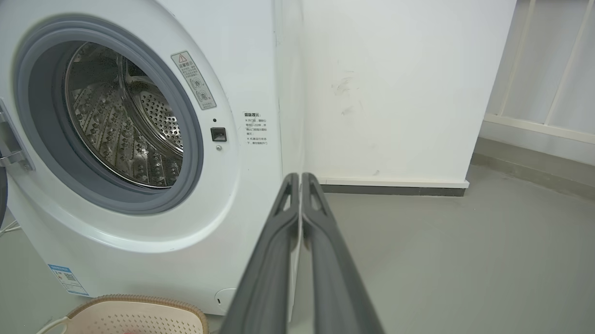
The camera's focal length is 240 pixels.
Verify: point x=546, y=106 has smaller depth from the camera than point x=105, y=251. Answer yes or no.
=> no
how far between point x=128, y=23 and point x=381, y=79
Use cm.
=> In the real scene, point x=128, y=23 and point x=381, y=79 are separated by 78.7 centimetres, point to point.
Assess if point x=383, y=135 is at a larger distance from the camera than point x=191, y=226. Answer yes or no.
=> yes
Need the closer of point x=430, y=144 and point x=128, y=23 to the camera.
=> Of point x=128, y=23 and point x=430, y=144, the one nearer the lens is point x=128, y=23.
